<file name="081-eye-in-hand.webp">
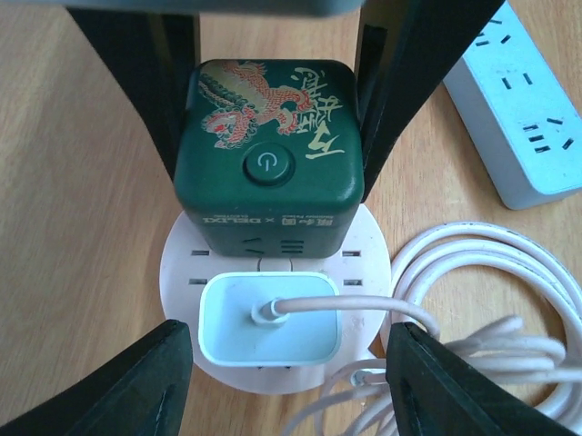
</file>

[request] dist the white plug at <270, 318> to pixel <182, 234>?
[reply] A string stretched from the white plug at <270, 318> to pixel <182, 234> would measure 3.5 inches.
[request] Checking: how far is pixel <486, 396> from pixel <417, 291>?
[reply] As the crow flies, pixel <486, 396> to pixel <417, 291> is 4.6 inches.
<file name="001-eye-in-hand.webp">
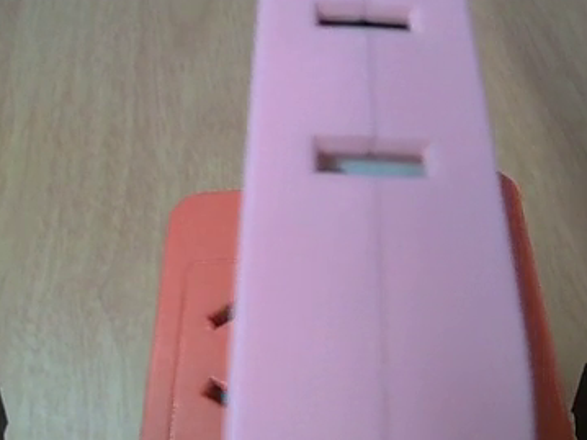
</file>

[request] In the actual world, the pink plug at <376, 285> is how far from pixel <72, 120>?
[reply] Between the pink plug at <376, 285> and pixel <72, 120>, the distance is 9.0 inches.
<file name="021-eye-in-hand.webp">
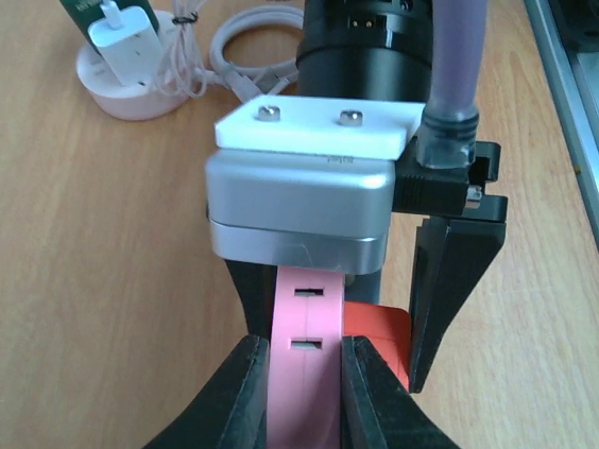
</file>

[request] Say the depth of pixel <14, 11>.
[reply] From the look of it, pixel <14, 11> is 16.7 inches from the camera.
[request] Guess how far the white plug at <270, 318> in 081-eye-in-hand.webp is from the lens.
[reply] The camera is separated from the white plug at <270, 318> in 081-eye-in-hand.webp by 4.0 inches.
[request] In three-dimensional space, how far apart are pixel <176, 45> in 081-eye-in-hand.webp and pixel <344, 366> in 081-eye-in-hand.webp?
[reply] Pixel <176, 45> in 081-eye-in-hand.webp and pixel <344, 366> in 081-eye-in-hand.webp are 5.5 inches apart.
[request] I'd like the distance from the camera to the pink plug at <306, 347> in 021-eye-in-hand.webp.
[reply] From the look of it, the pink plug at <306, 347> in 021-eye-in-hand.webp is 3.7 inches from the camera.
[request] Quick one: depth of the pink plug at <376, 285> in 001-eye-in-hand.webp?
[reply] The pink plug at <376, 285> in 001-eye-in-hand.webp appears at a camera distance of 1.6 inches.
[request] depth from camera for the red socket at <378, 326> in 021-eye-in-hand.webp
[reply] The distance from the camera to the red socket at <378, 326> in 021-eye-in-hand.webp is 7.0 inches.
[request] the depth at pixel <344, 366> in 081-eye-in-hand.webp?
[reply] The range from the camera to pixel <344, 366> in 081-eye-in-hand.webp is 6.2 inches.
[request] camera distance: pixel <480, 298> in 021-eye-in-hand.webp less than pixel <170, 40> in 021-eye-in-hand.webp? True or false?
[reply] true
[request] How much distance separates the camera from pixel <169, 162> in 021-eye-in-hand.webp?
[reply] The z-distance from the camera to pixel <169, 162> in 021-eye-in-hand.webp is 12.9 inches.
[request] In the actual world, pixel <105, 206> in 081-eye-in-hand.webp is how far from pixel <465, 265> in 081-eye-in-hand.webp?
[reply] The distance of pixel <105, 206> in 081-eye-in-hand.webp from pixel <465, 265> in 081-eye-in-hand.webp is about 7.6 inches.
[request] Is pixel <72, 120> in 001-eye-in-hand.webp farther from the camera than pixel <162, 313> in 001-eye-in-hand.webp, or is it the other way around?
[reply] Of pixel <72, 120> in 001-eye-in-hand.webp and pixel <162, 313> in 001-eye-in-hand.webp, the more remote from the camera is pixel <72, 120> in 001-eye-in-hand.webp.
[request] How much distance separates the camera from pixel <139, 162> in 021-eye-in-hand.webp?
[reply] The range from the camera to pixel <139, 162> in 021-eye-in-hand.webp is 13.0 inches.
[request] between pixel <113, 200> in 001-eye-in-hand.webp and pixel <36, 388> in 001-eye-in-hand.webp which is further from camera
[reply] Out of pixel <113, 200> in 001-eye-in-hand.webp and pixel <36, 388> in 001-eye-in-hand.webp, the one further from the camera is pixel <113, 200> in 001-eye-in-hand.webp.
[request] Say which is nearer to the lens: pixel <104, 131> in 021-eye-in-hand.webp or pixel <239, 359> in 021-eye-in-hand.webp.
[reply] In the depth comparison of pixel <104, 131> in 021-eye-in-hand.webp and pixel <239, 359> in 021-eye-in-hand.webp, the closer one is pixel <239, 359> in 021-eye-in-hand.webp.
